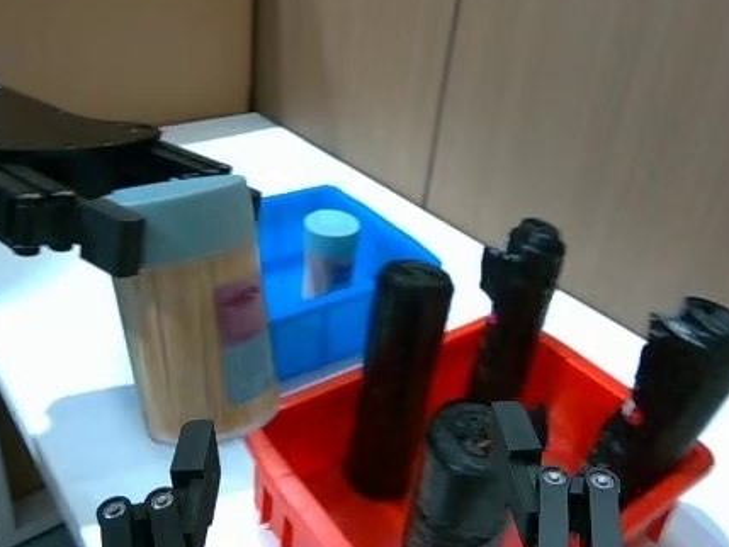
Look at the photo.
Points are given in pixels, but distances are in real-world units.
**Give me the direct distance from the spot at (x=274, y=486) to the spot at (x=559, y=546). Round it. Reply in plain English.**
They're about 26 cm apart.

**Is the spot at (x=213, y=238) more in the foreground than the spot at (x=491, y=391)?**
Yes.

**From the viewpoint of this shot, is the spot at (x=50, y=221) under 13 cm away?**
No.

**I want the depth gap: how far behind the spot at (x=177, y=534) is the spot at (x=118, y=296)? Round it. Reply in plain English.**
It's 7 cm farther away.

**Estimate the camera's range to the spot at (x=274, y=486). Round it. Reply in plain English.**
Somewhere near 37 cm.

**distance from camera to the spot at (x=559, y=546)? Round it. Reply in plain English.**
13 cm or so.

